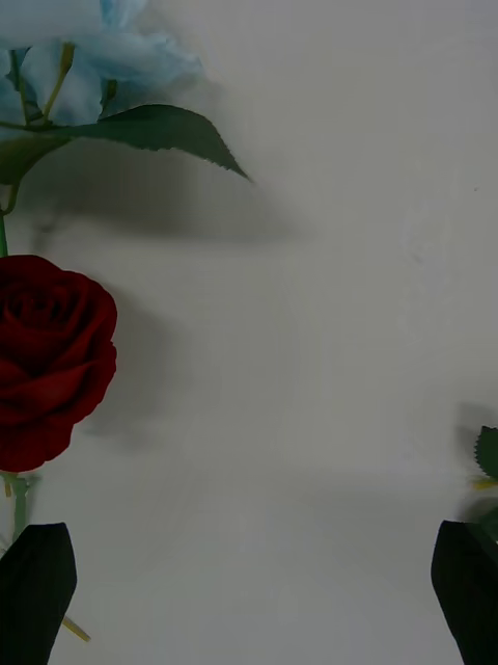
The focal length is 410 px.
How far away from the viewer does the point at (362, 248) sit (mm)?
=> Looks like 198 millimetres.
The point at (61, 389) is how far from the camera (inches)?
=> Roughly 6.5 inches from the viewpoint.
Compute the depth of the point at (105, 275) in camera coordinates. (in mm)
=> The camera is 211 millimetres from the point at (105, 275).
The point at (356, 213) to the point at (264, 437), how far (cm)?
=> About 12.9 centimetres apart.
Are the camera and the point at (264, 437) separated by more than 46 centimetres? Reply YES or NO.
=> NO
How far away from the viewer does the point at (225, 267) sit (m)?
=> Approximately 0.205 metres.
